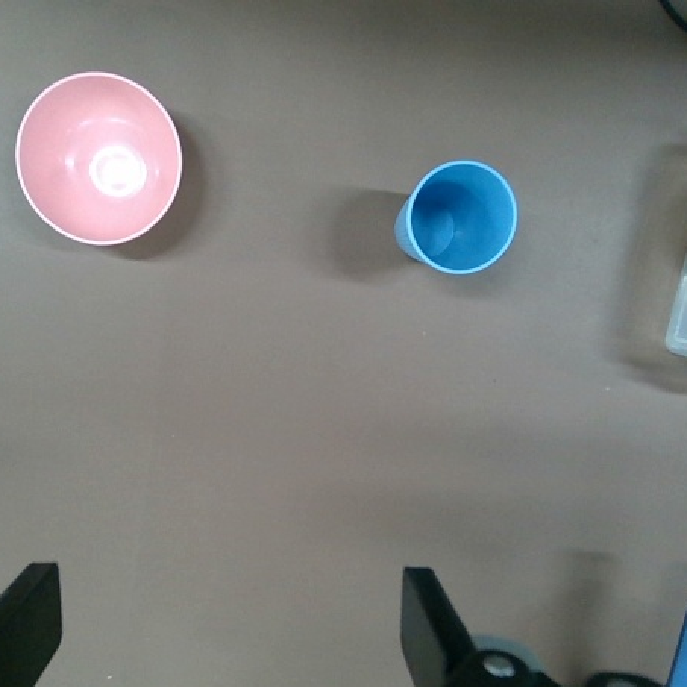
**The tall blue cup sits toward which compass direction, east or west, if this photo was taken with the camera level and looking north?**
east

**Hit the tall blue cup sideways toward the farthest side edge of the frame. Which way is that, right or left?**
left

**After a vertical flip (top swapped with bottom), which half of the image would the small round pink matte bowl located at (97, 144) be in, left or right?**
left

